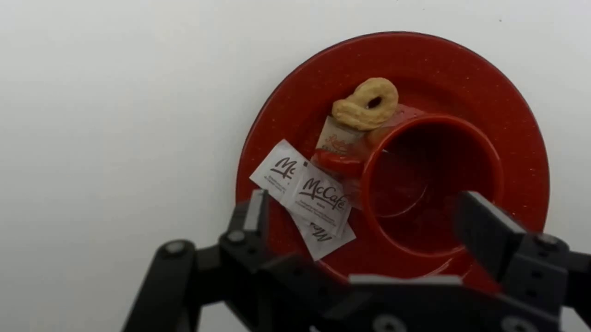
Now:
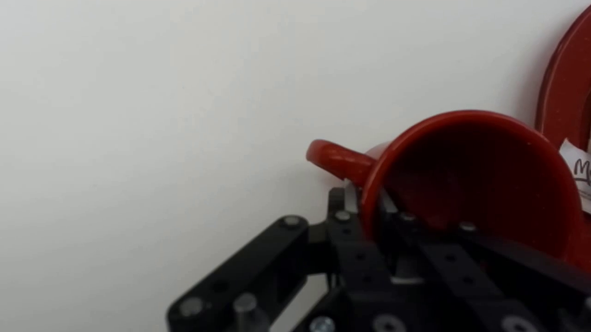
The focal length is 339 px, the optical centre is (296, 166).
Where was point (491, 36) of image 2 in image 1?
[264, 42]
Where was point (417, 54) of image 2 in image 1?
[196, 37]
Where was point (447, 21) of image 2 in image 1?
[231, 17]
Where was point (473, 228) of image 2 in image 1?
on the gripper
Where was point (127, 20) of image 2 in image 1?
out of view
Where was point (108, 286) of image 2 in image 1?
out of view
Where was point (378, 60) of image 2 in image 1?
[161, 32]
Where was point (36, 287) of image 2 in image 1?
out of view
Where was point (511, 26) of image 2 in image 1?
[284, 39]
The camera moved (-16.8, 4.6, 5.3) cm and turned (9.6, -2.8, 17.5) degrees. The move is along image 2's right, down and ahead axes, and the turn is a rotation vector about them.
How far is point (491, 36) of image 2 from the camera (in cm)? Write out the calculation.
Match in image 1: (264, 42)
Lens distortion: small
Corrected for the turn = (264, 42) rotated by (-9.6, 2.8, -17.5) degrees = (256, 115)
Disparity in x = 256 - 491 = -235 px
Pixels from centre = 256 - 296 = -40 px
Depth = (focal length × move right - pixels from centre × move ahead) / disparity = (339 × (-16.8) - (-40) × 5.3) / (-235) = (-5695.2 - (-212)) / (-235) = -5483.2 / (-235) = 23.3 cm
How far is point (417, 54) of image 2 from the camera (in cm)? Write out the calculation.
Match in image 1: (196, 37)
Lens distortion: small
Corrected for the turn = (196, 37) rotated by (-9.6, 2.8, -17.5) degrees = (193, 130)
Disparity in x = 193 - 417 = -224 px
Pixels from centre = 193 - 296 = -103 px
Depth = (focal length × move right - pixels from centre × move ahead) / disparity = (339 × (-16.8) - (-103) × 5.3) / (-224) = (-5695.2 - (-545.9)) / (-224) = -5149.3 / (-224) = 23.0 cm
